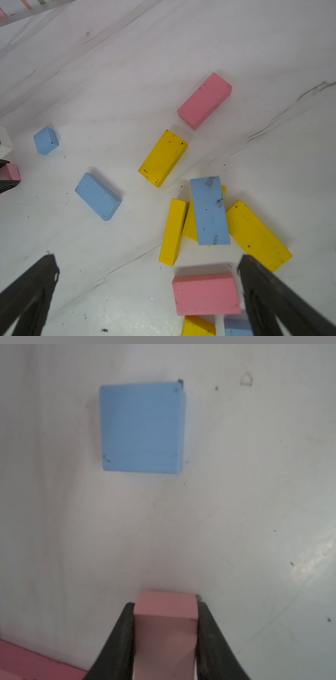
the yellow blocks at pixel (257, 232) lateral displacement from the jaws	10.6 centimetres right
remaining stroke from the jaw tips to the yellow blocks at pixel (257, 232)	7.1 centimetres
